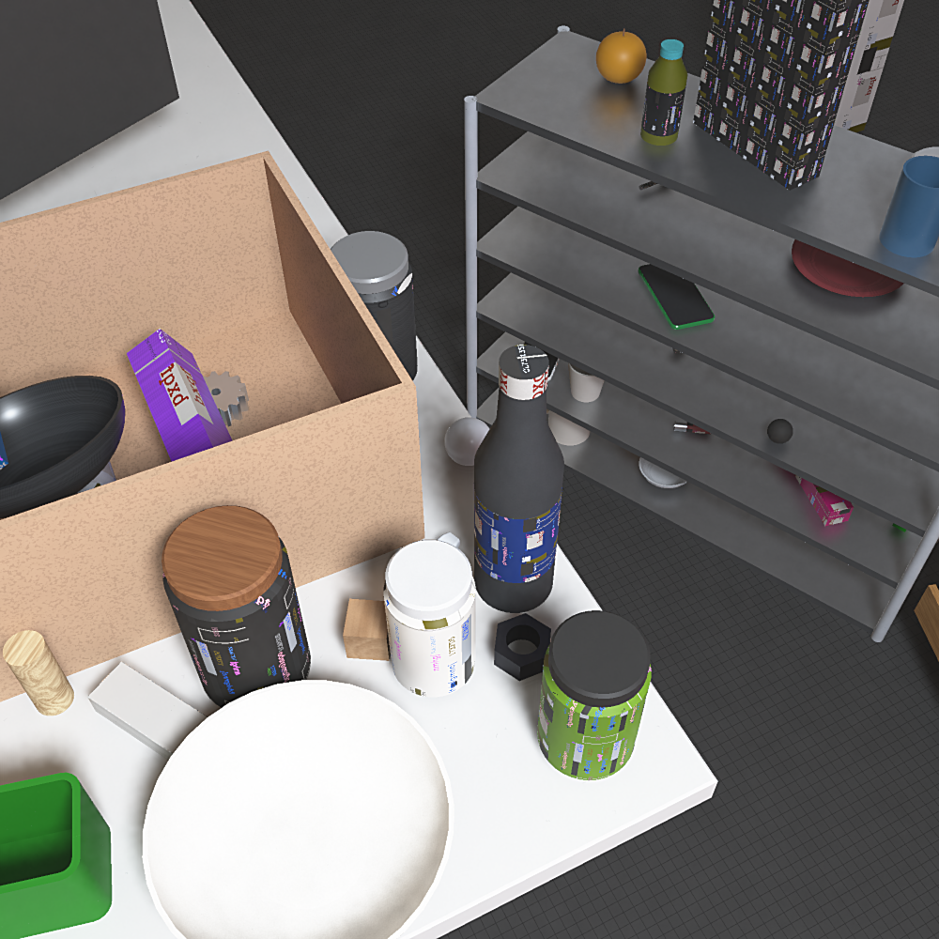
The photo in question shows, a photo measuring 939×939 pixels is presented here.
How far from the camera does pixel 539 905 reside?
1579 millimetres

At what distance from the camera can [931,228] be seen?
1.369m

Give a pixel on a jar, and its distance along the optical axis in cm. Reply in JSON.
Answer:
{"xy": [592, 694], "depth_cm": 64.4}

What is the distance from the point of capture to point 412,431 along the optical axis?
760 millimetres

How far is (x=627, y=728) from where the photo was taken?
2.230ft

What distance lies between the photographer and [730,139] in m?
1.548

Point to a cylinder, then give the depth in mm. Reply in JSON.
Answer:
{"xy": [38, 672], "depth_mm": 722}

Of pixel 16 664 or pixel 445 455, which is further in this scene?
pixel 445 455

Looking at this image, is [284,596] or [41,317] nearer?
[284,596]

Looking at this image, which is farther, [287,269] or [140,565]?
[287,269]

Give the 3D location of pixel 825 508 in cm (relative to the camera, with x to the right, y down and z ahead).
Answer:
(58.7, 6.4, 180.5)

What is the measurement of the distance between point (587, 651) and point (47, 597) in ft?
1.152

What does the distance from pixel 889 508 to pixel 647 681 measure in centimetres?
113.5

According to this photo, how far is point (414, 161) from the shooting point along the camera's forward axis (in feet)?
9.016

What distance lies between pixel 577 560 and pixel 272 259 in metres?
1.116

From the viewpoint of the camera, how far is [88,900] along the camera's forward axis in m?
0.651

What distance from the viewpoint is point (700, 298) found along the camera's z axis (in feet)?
5.768

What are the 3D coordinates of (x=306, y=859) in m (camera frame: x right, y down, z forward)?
(-0.103, 0.247, 0.693)

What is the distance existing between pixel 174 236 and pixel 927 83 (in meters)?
2.677
